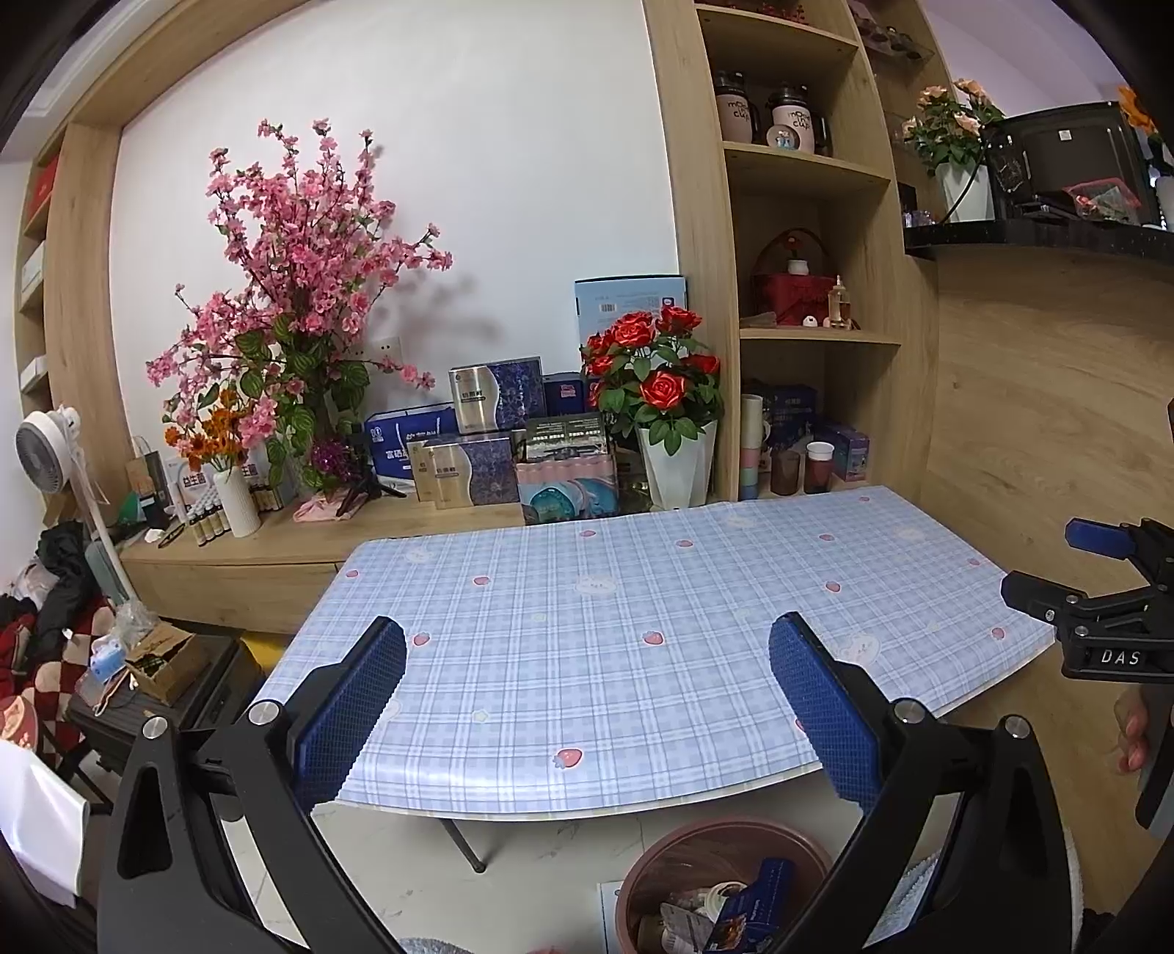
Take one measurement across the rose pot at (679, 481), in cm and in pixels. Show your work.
Actual size ≈ 13.8 cm
Opposite edges: (647, 469), (711, 463)
Size in pixels = √((711 - 647)² + (469 - 463)²) = 64 px
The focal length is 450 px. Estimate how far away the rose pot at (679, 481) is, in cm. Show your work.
Depth = focal length × actual size / size in pixels = 450 × 13.8 / 64 = 97.0 cm
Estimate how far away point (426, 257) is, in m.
0.89
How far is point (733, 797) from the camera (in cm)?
73.7
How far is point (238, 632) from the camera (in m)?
1.02
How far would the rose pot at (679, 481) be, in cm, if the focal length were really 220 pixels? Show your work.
Depth = focal length × actual size / size in pixels = 220 × 13.8 / 64 = 47.4 cm
